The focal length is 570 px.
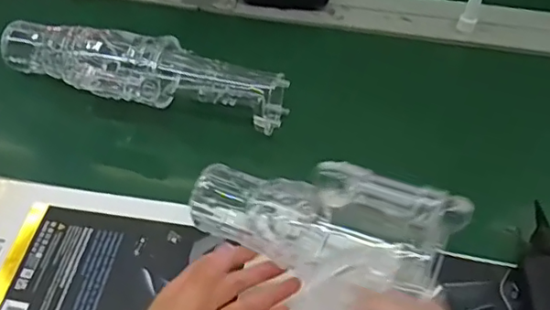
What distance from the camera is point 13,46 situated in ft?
1.923

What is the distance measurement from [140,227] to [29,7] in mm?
483

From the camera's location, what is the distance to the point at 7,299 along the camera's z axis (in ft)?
1.436

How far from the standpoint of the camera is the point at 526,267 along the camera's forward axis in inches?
18.69

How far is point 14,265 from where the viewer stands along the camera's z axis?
46.0cm

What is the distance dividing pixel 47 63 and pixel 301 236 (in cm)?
35.3

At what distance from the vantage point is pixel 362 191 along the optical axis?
0.357 m

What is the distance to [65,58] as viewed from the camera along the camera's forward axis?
22.27 inches

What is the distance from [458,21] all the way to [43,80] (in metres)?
0.486

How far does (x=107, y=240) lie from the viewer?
1.571 ft

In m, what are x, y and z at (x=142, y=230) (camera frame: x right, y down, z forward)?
(-0.116, 0.066, 0.488)

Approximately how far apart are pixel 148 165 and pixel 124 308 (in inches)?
8.10

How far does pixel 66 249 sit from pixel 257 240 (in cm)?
17.2

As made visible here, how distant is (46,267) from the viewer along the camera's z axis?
46.0 cm

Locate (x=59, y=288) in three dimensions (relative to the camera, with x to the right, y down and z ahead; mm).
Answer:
(-174, 108, 449)

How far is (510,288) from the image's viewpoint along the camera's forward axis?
475 mm

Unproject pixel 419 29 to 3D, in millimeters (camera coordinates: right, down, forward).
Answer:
(175, -152, 715)
